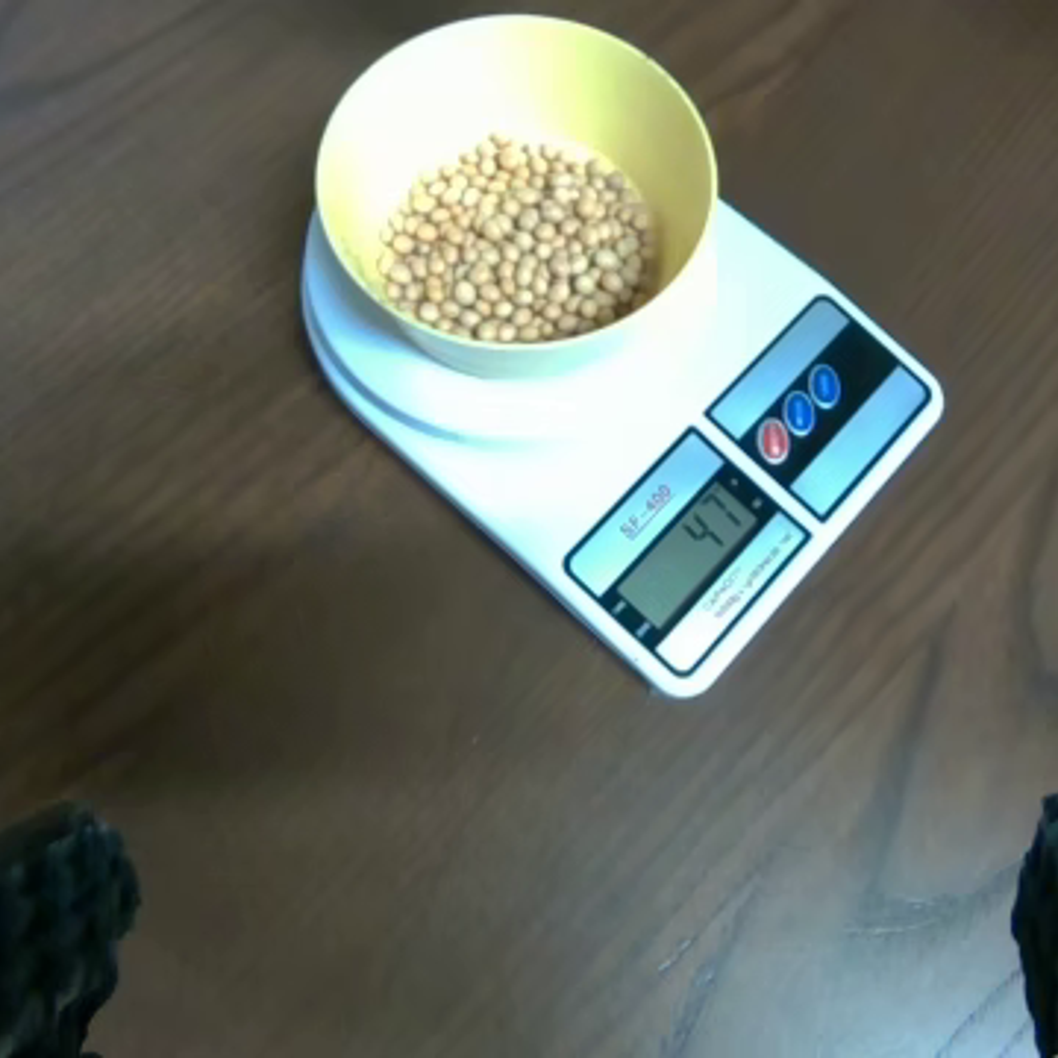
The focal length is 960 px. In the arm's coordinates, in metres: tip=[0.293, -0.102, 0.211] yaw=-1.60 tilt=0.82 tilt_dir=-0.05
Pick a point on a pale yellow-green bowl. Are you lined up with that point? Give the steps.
Pale yellow-green bowl: at (533, 77)
Where the gripper would land, going straight down: (563, 882)
Offset right in the image ≈ -0.014 m
Offset up in the image ≈ 0.249 m
Image right, in the arm's axes = (cos(yaw), sin(yaw)) = (cos(-1.60), sin(-1.60)) = (-0.029, -1.000)
Image up, in the arm's axes = (-sin(yaw), cos(yaw)) = (1.000, -0.029)
Move = offset right × image right + offset up × image up = -0.014 × (-0.029, -1.000) + 0.249 × (1.000, -0.029) = (0.249, 0.007) m
Goal = tip + move = (0.293, -0.102) + (0.249, 0.007) = (0.542, -0.095) m
Length of the move = √(0.249² + 0.007²) = 0.249 m
Lined up (within 0.02 m)? 0.249 ≥ 0.02, so no
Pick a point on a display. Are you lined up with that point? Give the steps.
Display: at (709, 530)
Where the gripper would land, going straight down: (563, 882)
Offset right in the image ≈ 0.047 m
Offset up in the image ≈ 0.109 m
Image right, in the arm's axes = (cos(yaw), sin(yaw)) = (cos(-1.60), sin(-1.60)) = (-0.029, -1.000)
Image up, in the arm's axes = (-sin(yaw), cos(yaw)) = (1.000, -0.029)
Move = offset right × image right + offset up × image up = 0.047 × (-0.029, -1.000) + 0.109 × (1.000, -0.029) = (0.108, -0.050) m
Goal = tip + move = (0.293, -0.102) + (0.108, -0.050) = (0.401, -0.152) m
Length of the move = √(0.108² + (-0.050)²) = 0.119 m
Lined up (within 0.02 m)? 0.119 ≥ 0.02, so no
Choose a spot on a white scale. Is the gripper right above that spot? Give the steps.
White scale: at (671, 471)
Where the gripper would land, going straight down: (563, 882)
Offset right in the image ≈ 0.034 m
Offset up in the image ≈ 0.129 m
Image right, in the arm's axes = (cos(yaw), sin(yaw)) = (cos(-1.60), sin(-1.60)) = (-0.029, -1.000)
Image up, in the arm's axes = (-sin(yaw), cos(yaw)) = (1.000, -0.029)
Move = offset right × image right + offset up × image up = 0.034 × (-0.029, -1.000) + 0.129 × (1.000, -0.029) = (0.128, -0.038) m
Goal = tip + move = (0.293, -0.102) + (0.128, -0.038) = (0.421, -0.140) m
Length of the move = √(0.128² + (-0.038)²) = 0.134 m
Lined up (within 0.02 m)? 0.134 ≥ 0.02, so no
